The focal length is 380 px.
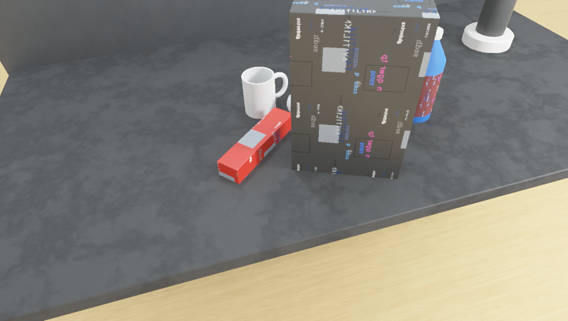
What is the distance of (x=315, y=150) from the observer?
65.7 centimetres

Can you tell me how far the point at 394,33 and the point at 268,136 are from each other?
30.4cm

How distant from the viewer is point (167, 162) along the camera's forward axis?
72.1 centimetres

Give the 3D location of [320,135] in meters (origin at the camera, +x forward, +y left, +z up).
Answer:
(0.632, -0.060, 0.041)

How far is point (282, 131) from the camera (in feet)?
2.475

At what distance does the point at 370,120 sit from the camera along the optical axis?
59.6 centimetres

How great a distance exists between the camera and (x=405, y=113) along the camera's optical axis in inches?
22.73

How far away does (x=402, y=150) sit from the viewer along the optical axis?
0.628m

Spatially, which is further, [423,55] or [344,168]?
[344,168]

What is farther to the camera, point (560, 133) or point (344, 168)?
point (560, 133)

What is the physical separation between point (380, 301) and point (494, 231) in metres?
0.523

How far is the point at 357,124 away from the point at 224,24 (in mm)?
630

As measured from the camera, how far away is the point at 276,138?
0.743 metres

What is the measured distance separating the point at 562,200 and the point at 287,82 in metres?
1.283

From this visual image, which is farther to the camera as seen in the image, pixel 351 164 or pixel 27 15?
pixel 27 15

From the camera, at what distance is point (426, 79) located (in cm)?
71.9

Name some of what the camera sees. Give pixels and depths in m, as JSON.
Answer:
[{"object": "mug", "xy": [261, 92], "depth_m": 0.767}, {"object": "box", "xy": [356, 82], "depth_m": 0.553}]

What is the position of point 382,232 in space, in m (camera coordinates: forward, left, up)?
(1.380, -0.356, -0.260)
